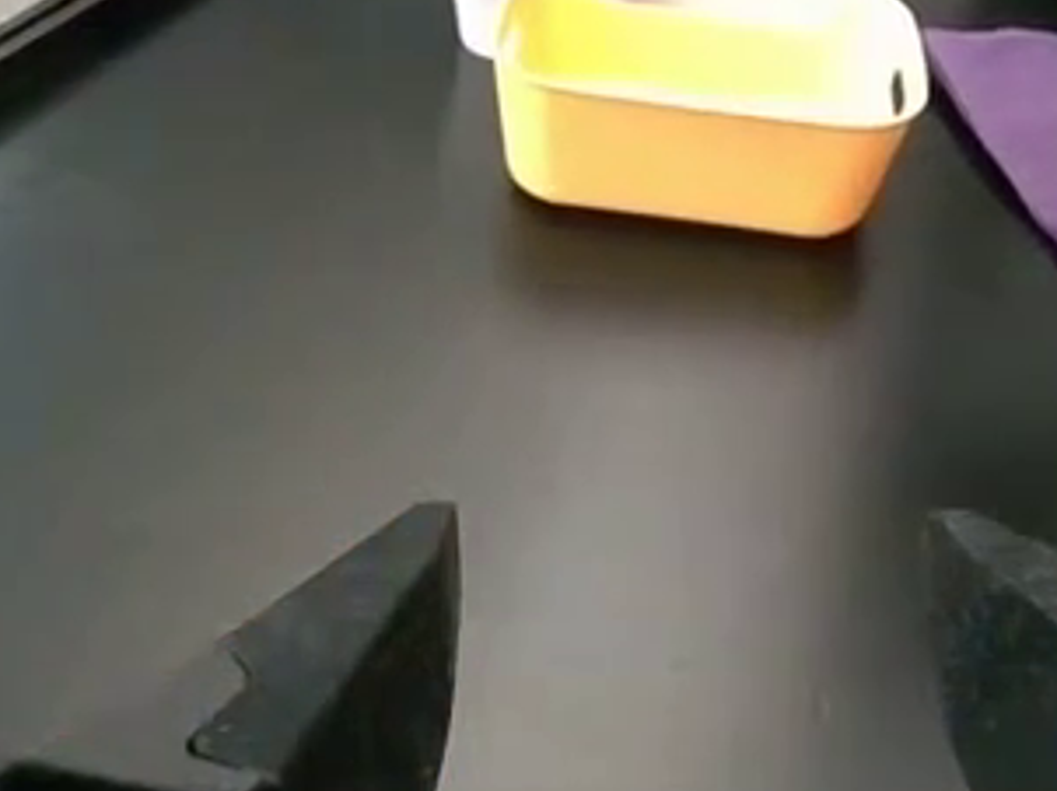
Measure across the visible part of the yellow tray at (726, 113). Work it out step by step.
Actual span ≈ 14.2 cm
Edge pixels: (498, 74), (912, 121)
Apparent span = √((912 − 498)² + (121 − 74)²) = 417 px
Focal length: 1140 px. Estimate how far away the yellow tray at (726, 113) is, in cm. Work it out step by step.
Distance = focal length × actual span / apparent span = 1140 × 14.2 / 417 = 38.8 cm
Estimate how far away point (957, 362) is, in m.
0.389
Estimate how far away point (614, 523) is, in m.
0.332
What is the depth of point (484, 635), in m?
0.303
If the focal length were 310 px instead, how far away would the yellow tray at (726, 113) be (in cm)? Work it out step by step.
Distance = focal length × actual span / apparent span = 310 × 14.2 / 417 = 10.6 cm
